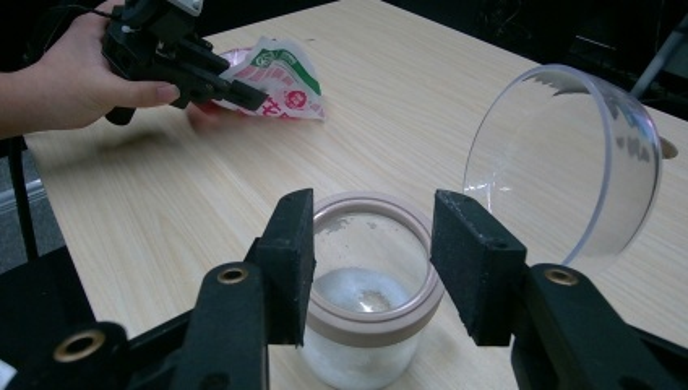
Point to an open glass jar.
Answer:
(369, 324)

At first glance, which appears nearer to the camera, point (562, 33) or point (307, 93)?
point (307, 93)

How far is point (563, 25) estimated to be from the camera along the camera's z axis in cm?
146.4

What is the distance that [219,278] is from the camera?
0.069 metres

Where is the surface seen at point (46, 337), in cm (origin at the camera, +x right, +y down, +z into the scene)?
(-24.7, 11.9, 29.1)

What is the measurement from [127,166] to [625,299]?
434 millimetres

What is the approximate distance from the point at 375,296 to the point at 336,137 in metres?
0.227

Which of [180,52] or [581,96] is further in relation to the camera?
[180,52]

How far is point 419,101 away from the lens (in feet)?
1.416

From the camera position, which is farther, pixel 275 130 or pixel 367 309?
pixel 275 130

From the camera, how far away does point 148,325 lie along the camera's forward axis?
233 mm

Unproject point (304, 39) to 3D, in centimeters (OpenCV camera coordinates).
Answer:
(-6.1, -23.9, 54.4)

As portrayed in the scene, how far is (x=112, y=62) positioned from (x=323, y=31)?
364 millimetres

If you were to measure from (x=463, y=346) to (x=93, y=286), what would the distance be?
26.0 centimetres

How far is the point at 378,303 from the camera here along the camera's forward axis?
181 mm

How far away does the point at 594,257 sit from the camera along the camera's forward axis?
0.327 ft

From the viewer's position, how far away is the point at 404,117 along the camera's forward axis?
40.5 cm

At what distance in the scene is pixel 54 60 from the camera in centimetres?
27.9
